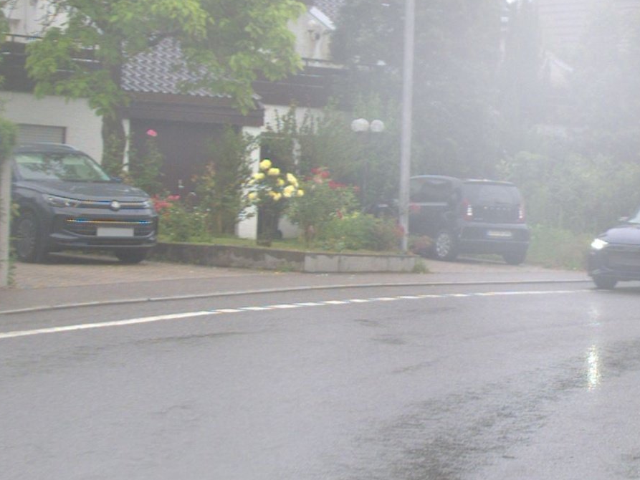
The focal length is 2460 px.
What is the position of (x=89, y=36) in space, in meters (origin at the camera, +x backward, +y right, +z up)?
(-37.65, -3.53, 3.09)

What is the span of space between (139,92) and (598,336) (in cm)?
1595

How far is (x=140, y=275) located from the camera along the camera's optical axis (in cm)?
3012

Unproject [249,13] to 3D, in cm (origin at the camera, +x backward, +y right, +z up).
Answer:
(-3807, -109, 349)

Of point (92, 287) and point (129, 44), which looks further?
point (129, 44)

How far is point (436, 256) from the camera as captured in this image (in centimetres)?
3689

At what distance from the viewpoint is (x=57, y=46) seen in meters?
40.8

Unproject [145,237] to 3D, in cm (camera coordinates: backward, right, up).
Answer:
(-3389, -241, 3)

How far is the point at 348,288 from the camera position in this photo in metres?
30.3

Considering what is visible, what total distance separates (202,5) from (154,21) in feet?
5.99

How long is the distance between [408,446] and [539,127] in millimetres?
39756

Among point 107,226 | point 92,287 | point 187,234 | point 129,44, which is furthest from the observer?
point 129,44

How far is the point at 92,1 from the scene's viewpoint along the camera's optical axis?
39.4m

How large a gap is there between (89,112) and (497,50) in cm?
1006

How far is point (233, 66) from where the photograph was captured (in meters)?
38.0

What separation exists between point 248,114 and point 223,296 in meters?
12.7

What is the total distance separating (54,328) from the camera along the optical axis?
21.9 meters

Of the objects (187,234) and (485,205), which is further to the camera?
(485,205)

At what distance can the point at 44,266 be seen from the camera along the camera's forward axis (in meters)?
31.3

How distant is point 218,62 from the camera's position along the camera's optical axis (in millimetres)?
40162

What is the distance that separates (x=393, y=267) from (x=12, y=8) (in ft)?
24.8

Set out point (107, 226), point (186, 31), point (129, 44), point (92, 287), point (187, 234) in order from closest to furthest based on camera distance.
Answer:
point (92, 287) → point (107, 226) → point (187, 234) → point (186, 31) → point (129, 44)

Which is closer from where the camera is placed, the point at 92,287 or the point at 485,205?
the point at 92,287
